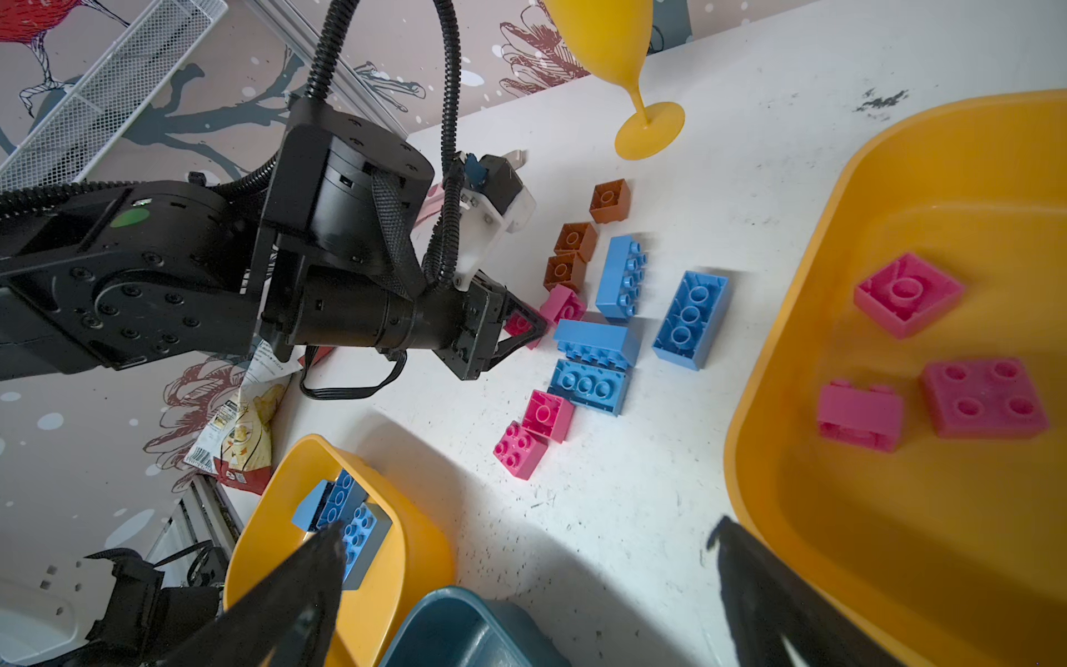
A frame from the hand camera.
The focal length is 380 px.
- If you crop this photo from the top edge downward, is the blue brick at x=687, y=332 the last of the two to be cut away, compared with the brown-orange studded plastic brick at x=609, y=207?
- Yes
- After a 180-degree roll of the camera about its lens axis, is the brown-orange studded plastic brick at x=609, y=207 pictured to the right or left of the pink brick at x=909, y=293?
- Right
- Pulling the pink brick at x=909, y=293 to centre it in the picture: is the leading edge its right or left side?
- Left
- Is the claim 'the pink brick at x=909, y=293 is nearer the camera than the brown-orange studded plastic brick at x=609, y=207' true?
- Yes
